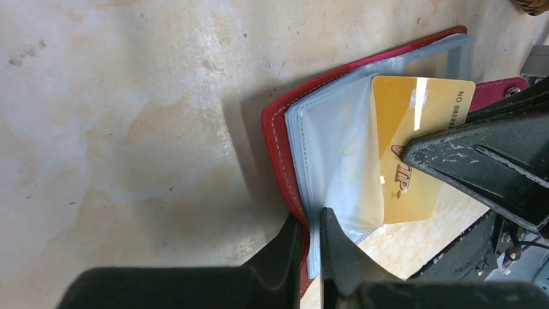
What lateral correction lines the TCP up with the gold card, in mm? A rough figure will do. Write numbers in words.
Right fifty-four millimetres
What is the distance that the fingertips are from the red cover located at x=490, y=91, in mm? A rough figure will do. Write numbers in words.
One hundred fifty-seven millimetres
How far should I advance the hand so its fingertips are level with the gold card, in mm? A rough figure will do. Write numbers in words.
Forty-eight millimetres
